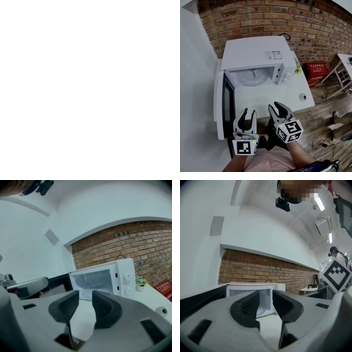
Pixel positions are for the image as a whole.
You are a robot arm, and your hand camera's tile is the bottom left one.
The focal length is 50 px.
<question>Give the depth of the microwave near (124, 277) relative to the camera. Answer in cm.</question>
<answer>approx. 20.8 cm</answer>
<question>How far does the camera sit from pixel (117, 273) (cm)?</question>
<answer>approx. 23.7 cm</answer>
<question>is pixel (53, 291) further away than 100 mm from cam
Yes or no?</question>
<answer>yes</answer>
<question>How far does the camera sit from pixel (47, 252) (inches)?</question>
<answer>approx. 22.8 in</answer>
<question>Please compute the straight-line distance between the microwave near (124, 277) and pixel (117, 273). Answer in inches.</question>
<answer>approx. 1.5 in</answer>
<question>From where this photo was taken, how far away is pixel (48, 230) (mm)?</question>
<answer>approx. 523 mm</answer>
